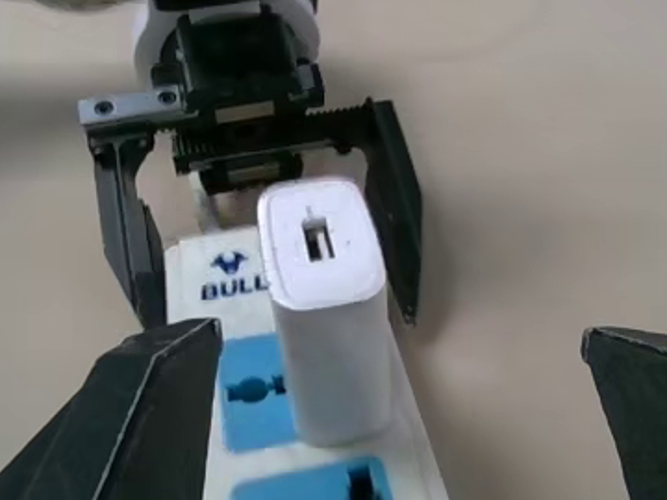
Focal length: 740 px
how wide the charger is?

2.2 cm

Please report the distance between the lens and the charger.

13.7 cm

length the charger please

5.8 cm

